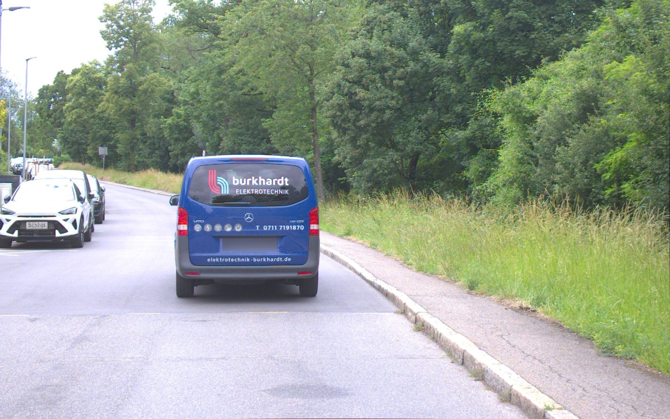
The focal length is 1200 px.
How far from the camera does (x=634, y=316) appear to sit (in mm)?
12989

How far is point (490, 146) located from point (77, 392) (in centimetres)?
3068

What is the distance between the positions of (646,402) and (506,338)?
10.1ft

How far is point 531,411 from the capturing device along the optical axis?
8.13 meters

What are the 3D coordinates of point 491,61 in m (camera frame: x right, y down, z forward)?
(5.06, -4.52, 38.01)

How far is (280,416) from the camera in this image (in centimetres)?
790

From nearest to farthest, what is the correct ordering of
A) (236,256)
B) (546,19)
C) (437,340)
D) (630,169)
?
(437,340)
(236,256)
(630,169)
(546,19)

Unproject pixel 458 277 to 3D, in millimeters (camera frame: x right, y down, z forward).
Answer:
(1890, 1086, 18047)

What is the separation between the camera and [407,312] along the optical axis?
14.2 meters

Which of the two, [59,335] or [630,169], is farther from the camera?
[630,169]

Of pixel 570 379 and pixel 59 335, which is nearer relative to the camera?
pixel 570 379

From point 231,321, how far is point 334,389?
14.3 ft

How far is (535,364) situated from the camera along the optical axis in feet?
31.6

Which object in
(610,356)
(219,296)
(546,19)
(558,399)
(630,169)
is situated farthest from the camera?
(546,19)

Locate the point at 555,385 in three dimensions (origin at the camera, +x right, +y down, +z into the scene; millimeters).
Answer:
(1591, 1282, 8561)

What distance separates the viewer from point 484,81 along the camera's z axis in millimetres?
38283

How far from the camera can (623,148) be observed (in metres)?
21.2

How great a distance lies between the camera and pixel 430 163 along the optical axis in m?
48.2

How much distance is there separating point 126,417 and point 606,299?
7.69 m

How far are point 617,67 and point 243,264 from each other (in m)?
8.95

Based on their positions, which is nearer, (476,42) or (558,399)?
(558,399)

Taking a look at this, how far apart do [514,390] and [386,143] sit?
37.1 m

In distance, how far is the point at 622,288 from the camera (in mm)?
13857
